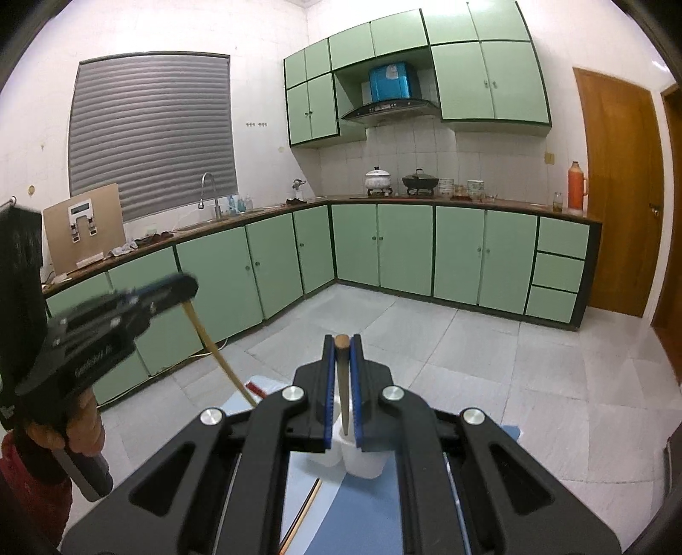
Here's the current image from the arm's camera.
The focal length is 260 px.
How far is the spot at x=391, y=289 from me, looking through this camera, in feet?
7.0 feet
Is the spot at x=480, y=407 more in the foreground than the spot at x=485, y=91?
yes
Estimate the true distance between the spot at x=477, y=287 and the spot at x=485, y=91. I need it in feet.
4.5 feet
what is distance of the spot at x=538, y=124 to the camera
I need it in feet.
3.5 feet
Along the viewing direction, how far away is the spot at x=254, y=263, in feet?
5.5 feet
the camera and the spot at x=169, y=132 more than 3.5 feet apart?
yes
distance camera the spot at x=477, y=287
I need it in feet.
5.4 feet
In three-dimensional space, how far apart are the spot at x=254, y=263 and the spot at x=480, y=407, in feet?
5.1 feet
